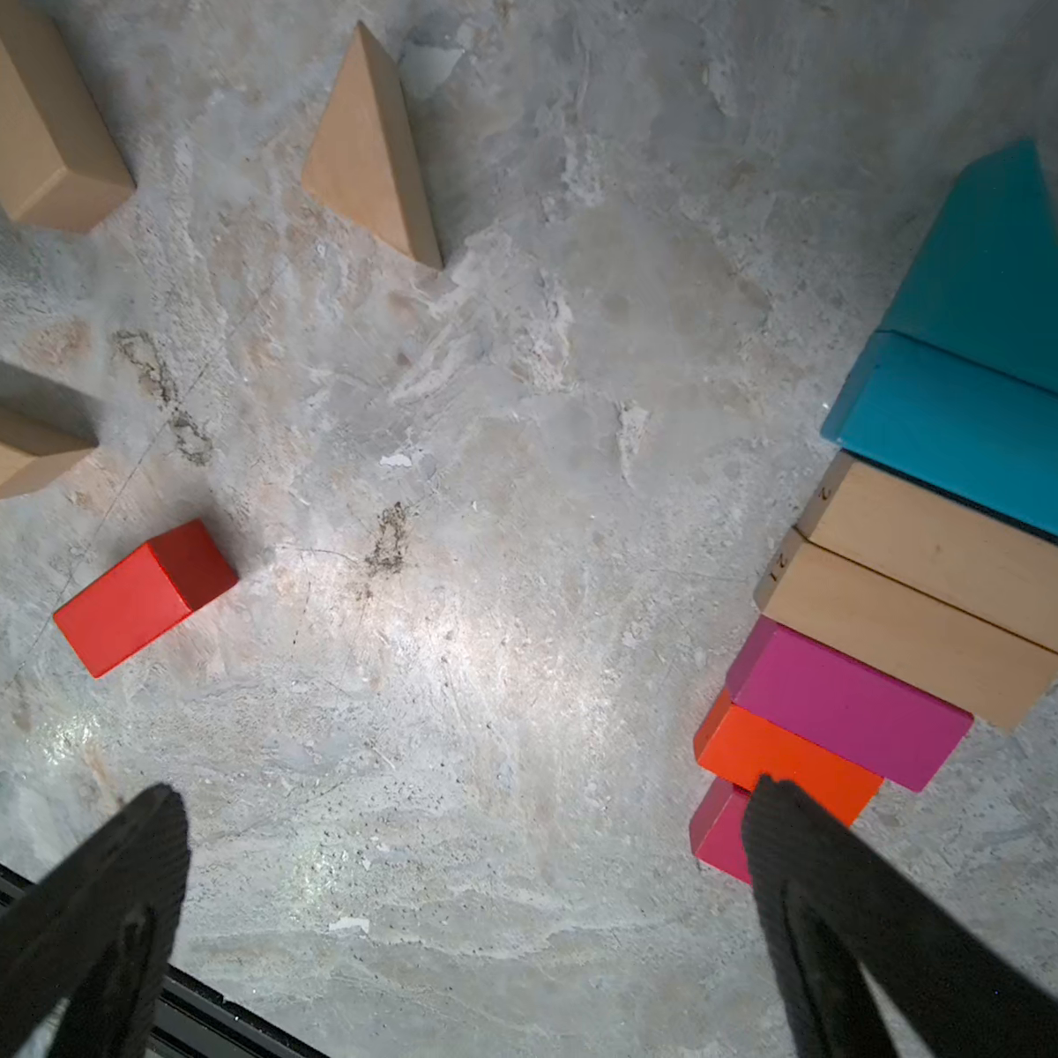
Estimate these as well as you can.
- An instruction says 'move ___ from the red block seen at [173, 575] to reach the small teal block seen at [972, 431]' in the camera's view. Which word would make it wrong, right or left?
A) left
B) right
- A)
- If the red block seen at [173, 575] were pushed straight toward the small teal block seen at [972, 431], which way would it move from the camera's view, right or left?
A) right
B) left
- A)
